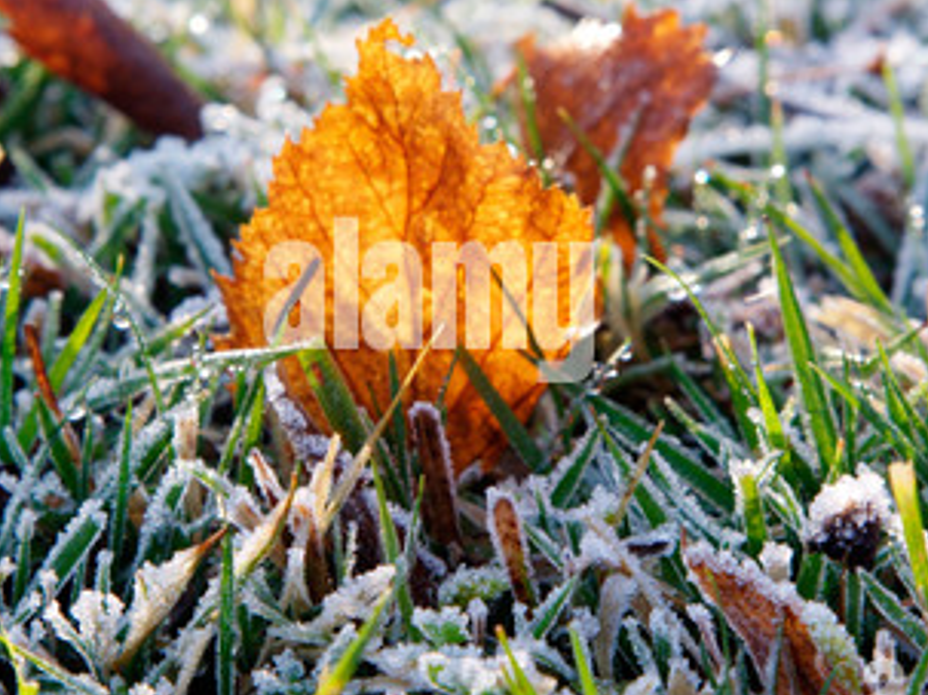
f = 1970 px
The 3D distance between the orange leaf at pixel (414, 252) and the green grass blade at pixel (803, 362) comes to 0.047 meters.
The real-world width of the orange leaf at pixel (414, 252) is close to 0.042 meters.
